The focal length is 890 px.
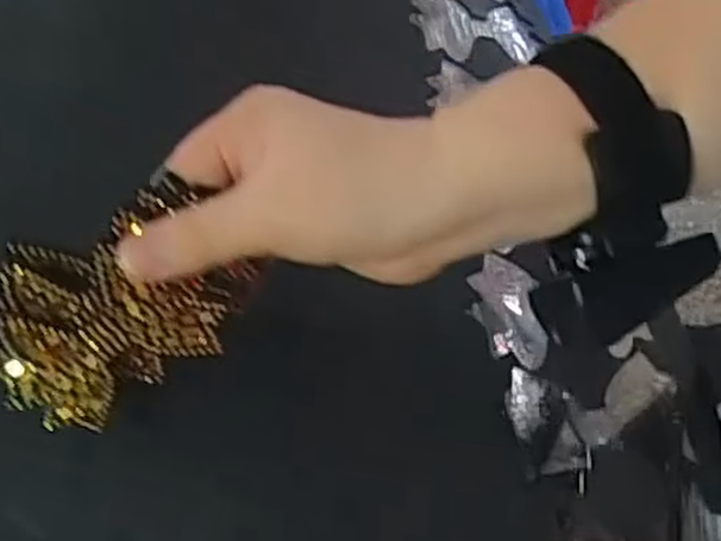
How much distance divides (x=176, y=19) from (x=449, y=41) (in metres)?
0.159

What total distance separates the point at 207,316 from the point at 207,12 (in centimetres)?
24.8

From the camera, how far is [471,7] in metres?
0.521

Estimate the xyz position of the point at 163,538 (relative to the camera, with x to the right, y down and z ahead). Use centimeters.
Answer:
(-7.5, 10.2, 34.2)

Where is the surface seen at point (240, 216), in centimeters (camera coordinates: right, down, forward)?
(-3.9, -1.8, 29.4)

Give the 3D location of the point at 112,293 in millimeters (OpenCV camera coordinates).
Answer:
(-86, 8, 310)

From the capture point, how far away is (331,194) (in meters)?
0.289

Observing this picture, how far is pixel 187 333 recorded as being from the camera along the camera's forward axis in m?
0.326

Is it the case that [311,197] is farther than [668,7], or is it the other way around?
[668,7]

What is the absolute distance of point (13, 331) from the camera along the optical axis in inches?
11.94

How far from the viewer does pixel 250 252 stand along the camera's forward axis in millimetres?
297

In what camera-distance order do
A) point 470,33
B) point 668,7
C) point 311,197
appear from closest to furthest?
point 311,197, point 668,7, point 470,33

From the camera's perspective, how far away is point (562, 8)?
1418 millimetres

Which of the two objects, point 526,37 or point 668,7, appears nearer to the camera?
point 668,7

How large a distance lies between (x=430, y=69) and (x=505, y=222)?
0.211m

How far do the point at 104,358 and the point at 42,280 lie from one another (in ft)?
0.120

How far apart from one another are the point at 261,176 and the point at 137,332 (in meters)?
0.074

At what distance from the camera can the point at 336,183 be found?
28.8 cm

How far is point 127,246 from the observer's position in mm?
300

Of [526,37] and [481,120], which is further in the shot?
[526,37]

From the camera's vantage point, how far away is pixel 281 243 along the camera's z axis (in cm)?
29.5

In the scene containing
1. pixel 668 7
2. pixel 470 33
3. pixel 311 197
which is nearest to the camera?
pixel 311 197

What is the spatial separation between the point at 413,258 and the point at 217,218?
68mm
